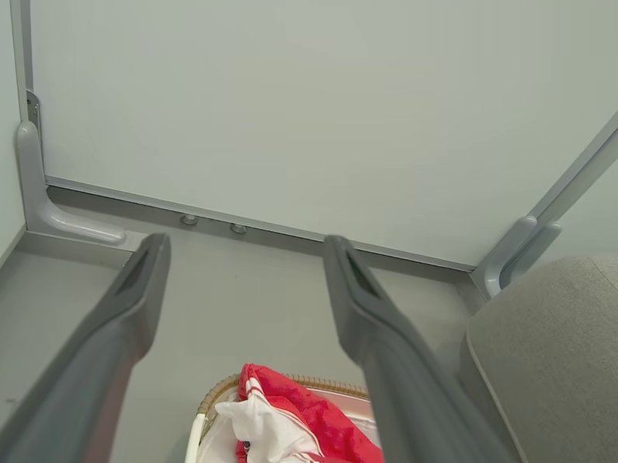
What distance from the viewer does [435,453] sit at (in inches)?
2.36

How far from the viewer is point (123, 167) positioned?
0.642 metres

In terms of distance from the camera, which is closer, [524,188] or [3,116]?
[3,116]

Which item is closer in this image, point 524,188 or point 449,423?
point 449,423

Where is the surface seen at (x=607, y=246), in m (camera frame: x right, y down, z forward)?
(0.676, 0.034, 0.978)

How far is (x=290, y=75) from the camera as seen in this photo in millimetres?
594

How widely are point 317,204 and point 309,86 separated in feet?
0.786

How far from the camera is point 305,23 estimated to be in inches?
21.62

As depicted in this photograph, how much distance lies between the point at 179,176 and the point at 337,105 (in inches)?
12.07

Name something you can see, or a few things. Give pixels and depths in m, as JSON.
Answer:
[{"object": "clothing", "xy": [317, 457], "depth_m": 0.407}]

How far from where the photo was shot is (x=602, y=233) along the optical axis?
0.944m

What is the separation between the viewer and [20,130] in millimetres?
436

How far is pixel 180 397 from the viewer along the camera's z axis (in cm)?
53.0

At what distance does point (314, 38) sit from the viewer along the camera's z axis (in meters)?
0.566

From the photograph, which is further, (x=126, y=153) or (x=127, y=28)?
(x=126, y=153)

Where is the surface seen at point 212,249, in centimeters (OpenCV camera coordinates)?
(-20.1, 3.6, 77.9)

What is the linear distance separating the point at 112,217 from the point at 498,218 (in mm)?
805

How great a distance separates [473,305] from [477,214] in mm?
232
